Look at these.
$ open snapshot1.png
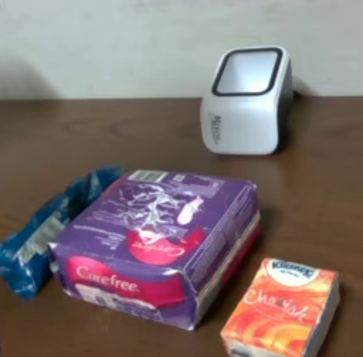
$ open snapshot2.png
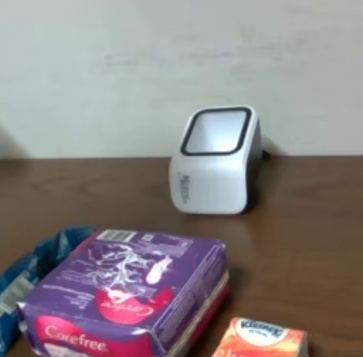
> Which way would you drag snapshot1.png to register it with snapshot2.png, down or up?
Down.
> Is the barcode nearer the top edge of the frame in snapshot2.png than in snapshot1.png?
No.
